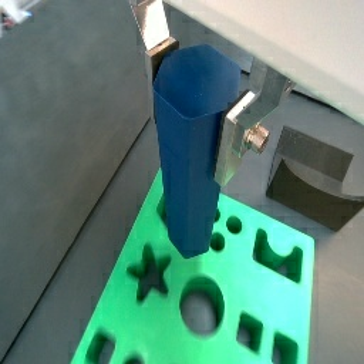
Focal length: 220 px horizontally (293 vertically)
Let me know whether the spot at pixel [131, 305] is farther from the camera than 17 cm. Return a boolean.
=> True
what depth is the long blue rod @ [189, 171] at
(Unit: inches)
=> About 5 in.
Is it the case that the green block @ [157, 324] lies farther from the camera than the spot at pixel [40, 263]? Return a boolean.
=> False
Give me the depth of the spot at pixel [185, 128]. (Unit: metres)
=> About 0.12 m.
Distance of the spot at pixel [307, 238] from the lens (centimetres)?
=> About 29 cm.
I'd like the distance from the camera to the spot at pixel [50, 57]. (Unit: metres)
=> About 0.31 m.
